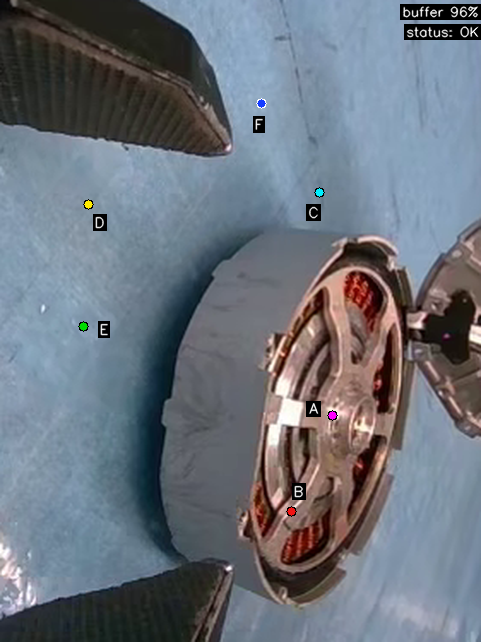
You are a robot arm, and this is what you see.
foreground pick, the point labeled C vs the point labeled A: The point labeled A
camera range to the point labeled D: 13.0cm
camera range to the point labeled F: 17.5cm
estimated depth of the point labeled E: 13.5cm
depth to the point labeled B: 15.5cm
